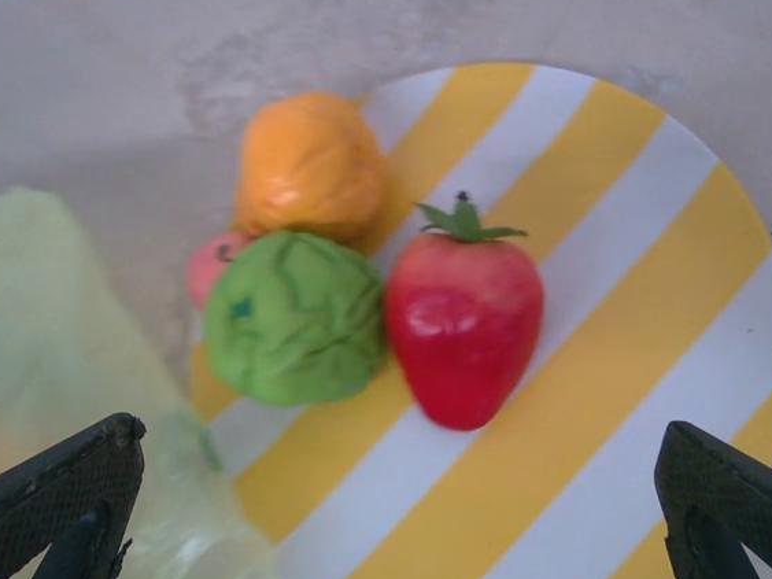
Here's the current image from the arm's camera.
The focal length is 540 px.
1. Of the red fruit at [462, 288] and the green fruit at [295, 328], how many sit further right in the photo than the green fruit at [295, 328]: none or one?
one
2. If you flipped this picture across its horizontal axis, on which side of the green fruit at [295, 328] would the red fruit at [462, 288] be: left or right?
right
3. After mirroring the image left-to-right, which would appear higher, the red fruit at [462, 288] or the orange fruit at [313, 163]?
the orange fruit
